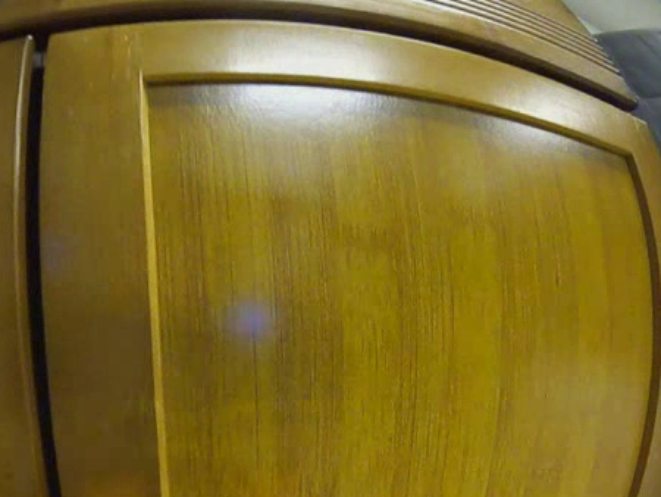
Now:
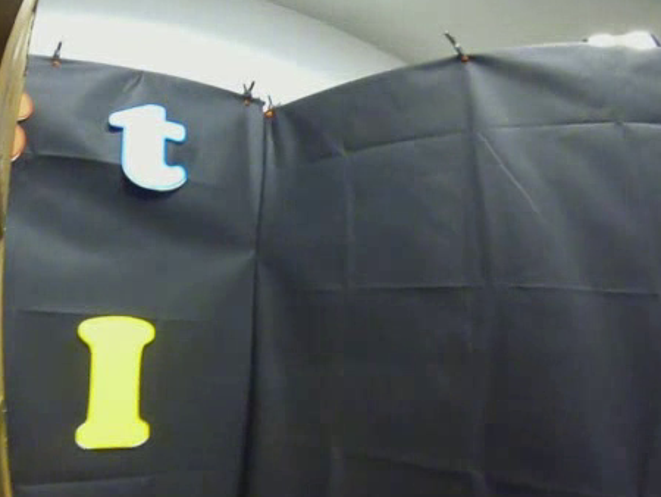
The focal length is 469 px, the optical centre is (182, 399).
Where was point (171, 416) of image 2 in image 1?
hidden
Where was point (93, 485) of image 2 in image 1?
hidden
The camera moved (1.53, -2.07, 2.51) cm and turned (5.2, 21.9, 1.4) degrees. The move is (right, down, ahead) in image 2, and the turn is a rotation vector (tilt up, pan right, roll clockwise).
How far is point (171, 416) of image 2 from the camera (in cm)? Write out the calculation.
In image 1: hidden, so can't triangulate
Depth ≈ 106.1 cm
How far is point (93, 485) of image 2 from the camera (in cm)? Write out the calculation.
In image 1: hidden, so can't triangulate
Depth ≈ 98.4 cm
